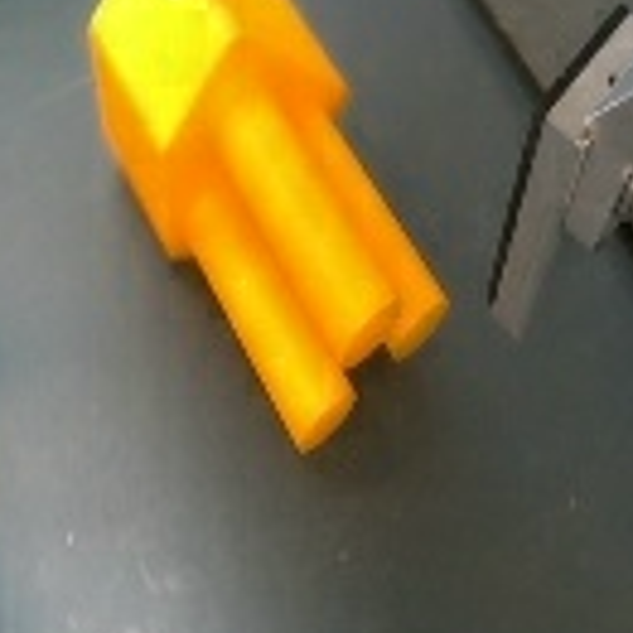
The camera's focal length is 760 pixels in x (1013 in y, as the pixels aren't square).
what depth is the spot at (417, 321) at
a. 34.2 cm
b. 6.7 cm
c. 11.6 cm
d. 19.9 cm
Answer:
d
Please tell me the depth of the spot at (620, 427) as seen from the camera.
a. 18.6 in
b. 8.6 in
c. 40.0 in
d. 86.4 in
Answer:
b
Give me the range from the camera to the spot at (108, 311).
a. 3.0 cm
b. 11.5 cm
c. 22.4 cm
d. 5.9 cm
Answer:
c
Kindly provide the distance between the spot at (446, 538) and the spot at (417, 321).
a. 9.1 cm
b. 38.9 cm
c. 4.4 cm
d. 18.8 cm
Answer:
c
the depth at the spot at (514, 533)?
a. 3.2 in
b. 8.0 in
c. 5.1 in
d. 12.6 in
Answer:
b
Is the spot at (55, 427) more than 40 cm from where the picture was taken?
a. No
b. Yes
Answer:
a
